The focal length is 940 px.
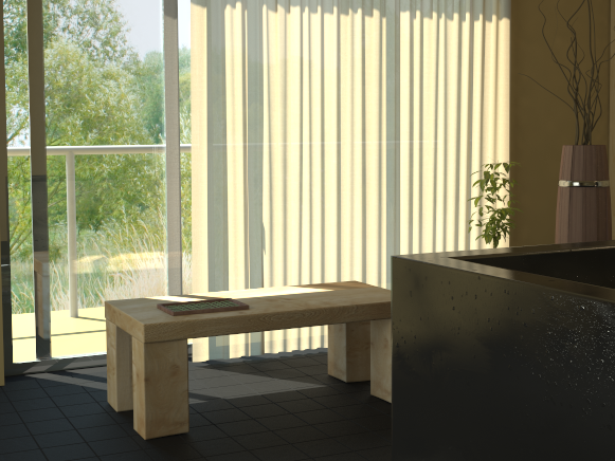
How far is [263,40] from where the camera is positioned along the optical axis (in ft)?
13.9

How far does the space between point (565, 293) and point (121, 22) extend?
2977mm

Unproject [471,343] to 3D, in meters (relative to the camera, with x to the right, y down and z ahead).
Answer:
(0.33, 0.23, 1.94)

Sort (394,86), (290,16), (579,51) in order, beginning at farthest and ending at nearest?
1. (579,51)
2. (394,86)
3. (290,16)

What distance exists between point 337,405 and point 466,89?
193 cm

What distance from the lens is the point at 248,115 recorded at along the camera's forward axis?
426 centimetres

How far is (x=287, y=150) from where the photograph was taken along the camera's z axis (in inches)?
171

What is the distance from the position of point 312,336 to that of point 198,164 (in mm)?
1003

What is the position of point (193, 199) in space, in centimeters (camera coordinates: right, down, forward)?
(-51, -14, 417)

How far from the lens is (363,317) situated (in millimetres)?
3547

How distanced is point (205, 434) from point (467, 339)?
61.7 inches

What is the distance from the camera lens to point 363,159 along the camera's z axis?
4.54 m

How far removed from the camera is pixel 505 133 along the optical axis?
16.1 ft

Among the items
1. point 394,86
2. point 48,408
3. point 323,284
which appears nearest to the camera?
point 48,408

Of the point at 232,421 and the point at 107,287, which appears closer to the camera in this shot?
the point at 232,421

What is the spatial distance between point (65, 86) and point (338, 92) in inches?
50.1

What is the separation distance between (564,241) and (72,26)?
2.39m

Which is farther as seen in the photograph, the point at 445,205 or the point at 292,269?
the point at 445,205

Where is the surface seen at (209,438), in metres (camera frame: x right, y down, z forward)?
(-0.34, 0.71, 3.23)

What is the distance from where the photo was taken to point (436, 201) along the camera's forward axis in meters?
4.75

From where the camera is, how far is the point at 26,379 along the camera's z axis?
4002 millimetres

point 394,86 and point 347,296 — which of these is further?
point 394,86

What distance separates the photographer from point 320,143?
14.6 feet
